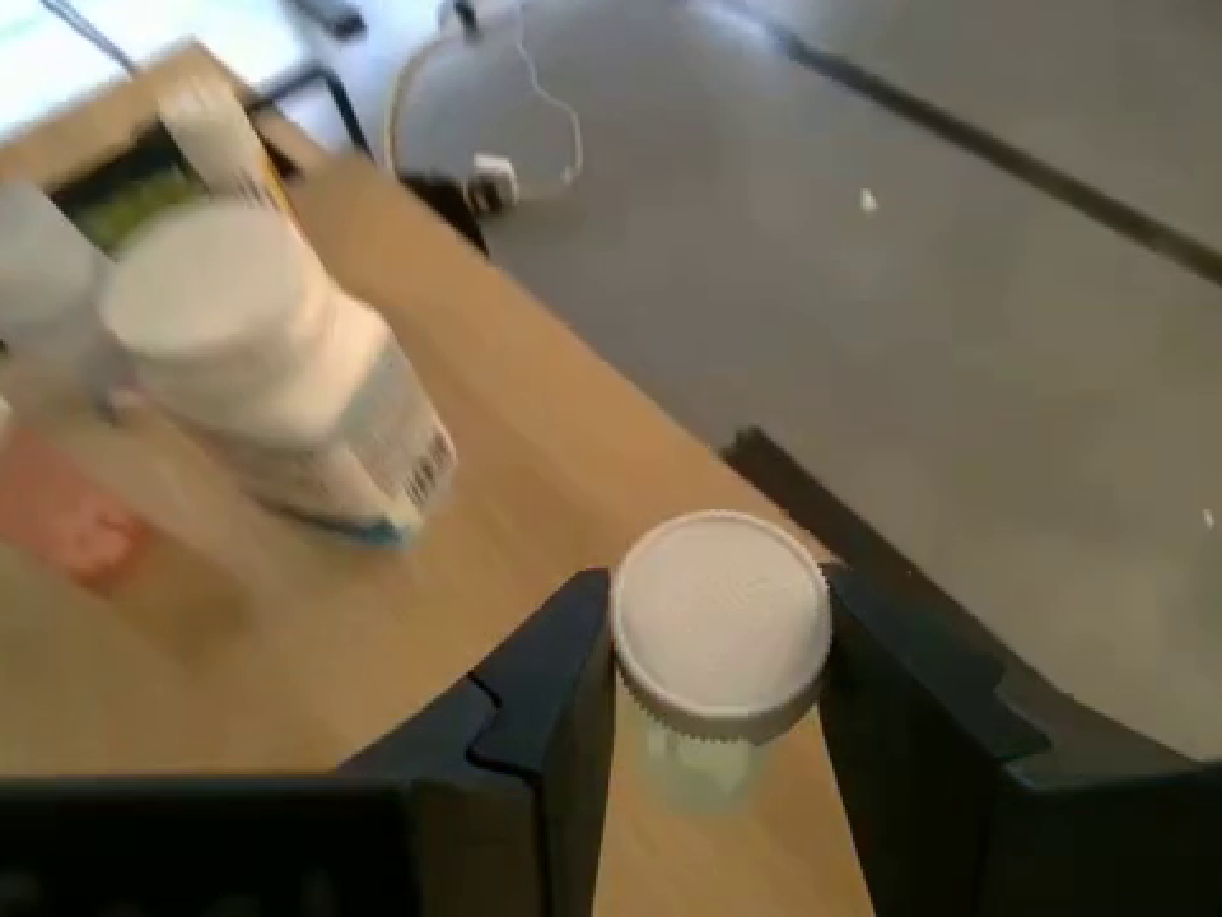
Does reaching the white bottle seen at 273,365 with the camera take a longer move than reaching the white cap seen at 719,594?
Options: no | yes
Answer:
yes
Scanning the photo from right to left, which object comes up first: the white bottle seen at 273,365 or the white cap seen at 719,594?
Options: the white bottle | the white cap
Answer:
the white cap
To reach the white bottle seen at 273,365 from the image centre, should the gripper move away from or towards the image's right edge?
Options: towards | away from
Answer:
away from
Taking image rows numbered from the bottom, is the row of the white bottle seen at 273,365 minus the row of the white cap seen at 719,594 positive or negative?
Options: positive | negative
Answer:
positive
If a depth image from this camera shows near things brighter, would the white bottle seen at 273,365 appear brighter than the white cap seen at 719,594?
Options: yes | no
Answer:
no
